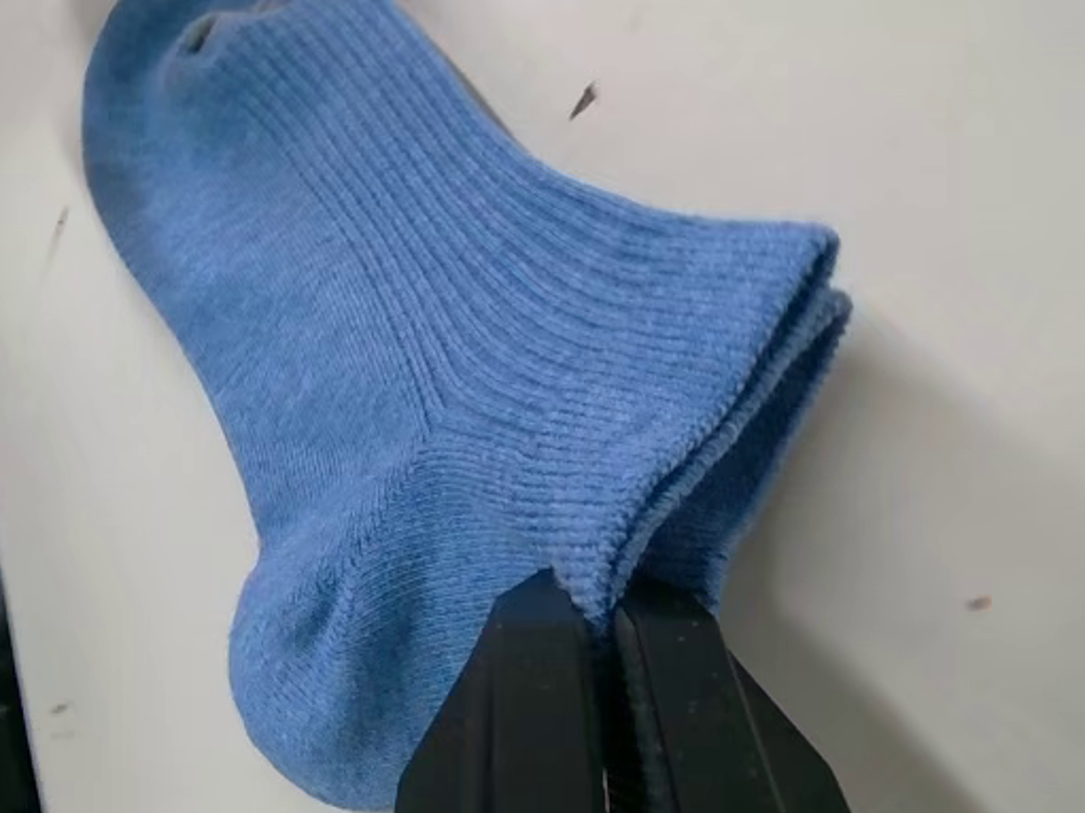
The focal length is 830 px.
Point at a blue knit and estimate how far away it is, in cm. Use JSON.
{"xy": [485, 370], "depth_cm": 12.1}
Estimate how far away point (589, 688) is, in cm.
7.0
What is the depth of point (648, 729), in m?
0.066
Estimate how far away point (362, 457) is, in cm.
13.3
